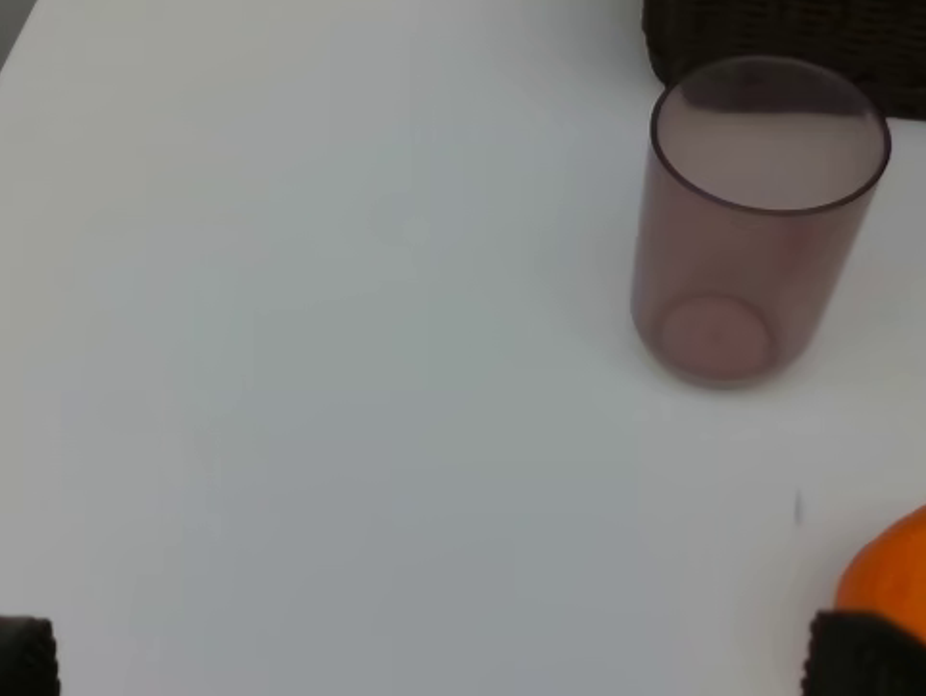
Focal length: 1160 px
If the camera image were accidentally flipped horizontally twice, which side of the gripper would the cup be on, left or right?
(A) left (B) right
=> B
To make the centring error on the cup worse, should the camera be rotated left or right?
(A) left (B) right
=> A
